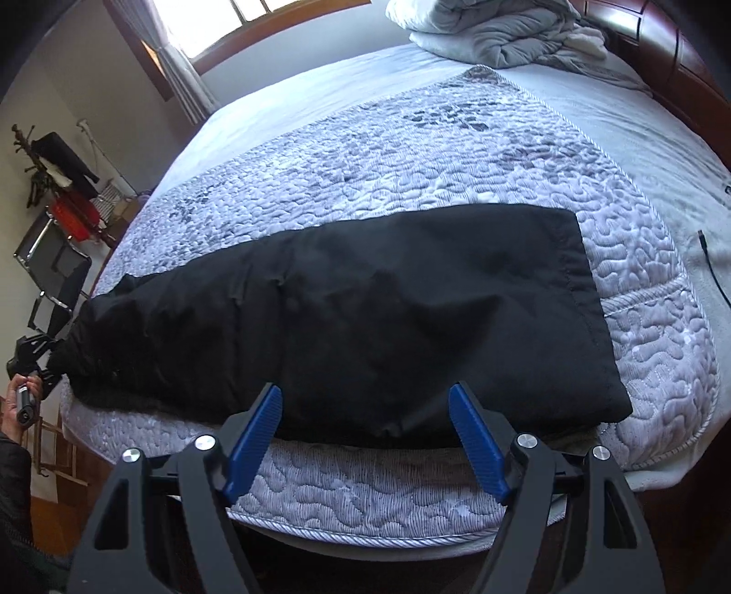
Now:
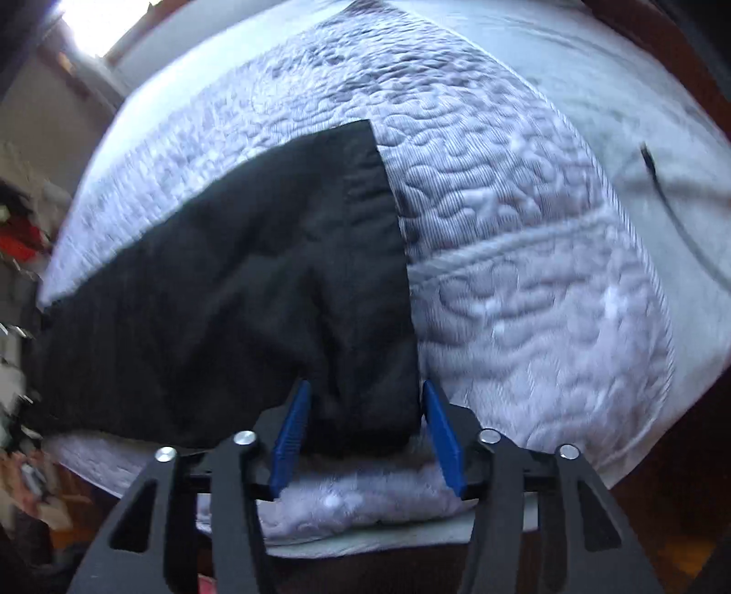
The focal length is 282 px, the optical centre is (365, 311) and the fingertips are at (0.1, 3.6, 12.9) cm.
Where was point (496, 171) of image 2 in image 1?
[627, 248]
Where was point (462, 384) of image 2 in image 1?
[624, 380]
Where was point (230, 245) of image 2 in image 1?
[476, 262]
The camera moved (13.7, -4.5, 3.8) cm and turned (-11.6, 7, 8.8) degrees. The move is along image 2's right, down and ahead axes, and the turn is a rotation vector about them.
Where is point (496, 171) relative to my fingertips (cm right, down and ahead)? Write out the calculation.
Match in image 1: (627, 248)
Lens distortion: too large to triangulate
Depth by eye: about 15.8 cm
Right of the camera: about 8.8 cm
Down from the camera: about -9.4 cm
Offset = (right, down, depth) - fingertips = (8.8, -9.4, 15.8) - (0.1, 3.6, 12.9) = (8.7, -13.0, 2.9) cm
Would the fingertips close on that exact spot? no
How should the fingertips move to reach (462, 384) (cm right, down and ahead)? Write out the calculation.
Match in image 1: (624, 380)
Lens distortion: too large to triangulate
Depth by eye: about 13.5 cm
Right of the camera: about 5.0 cm
Down from the camera: about 3.8 cm
Offset = (right, down, depth) - fingertips = (5.0, 3.8, 13.5) - (0.1, 3.6, 12.9) = (4.9, 0.2, 0.6) cm
Would the fingertips close on that exact spot? maybe
